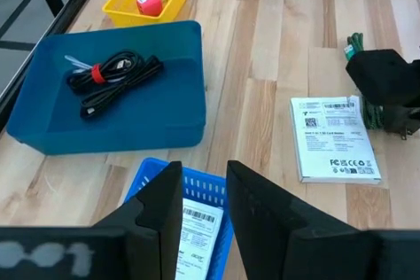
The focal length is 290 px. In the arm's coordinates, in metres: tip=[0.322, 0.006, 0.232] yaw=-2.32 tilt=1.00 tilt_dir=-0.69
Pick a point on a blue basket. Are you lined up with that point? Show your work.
Blue basket: pixel (200, 219)
Going straight down, the gripper lands at: (212, 271)
Error right in the image ~ -0.010 m
Error up in the image ~ 0.048 m
Image right, in the arm's axes = (cos(yaw), sin(yaw)) = (cos(-2.32), sin(-2.32)) = (-0.681, -0.732)
Image up, in the arm's axes = (-sin(yaw), cos(yaw)) = (0.732, -0.681)
Move = error right * image right + error up * image up = -0.010 * (-0.681, -0.732) + 0.048 * (0.732, -0.681) = (0.042, -0.025) m
Target = tip + move = (0.322, 0.006) + (0.042, -0.025) = (0.364, -0.019) m
Distance to move = sqrt(0.042**2 + (-0.025)**2) = 0.049 m
Lined up (within 0.02 m)? 0.049 >= 0.02, so no
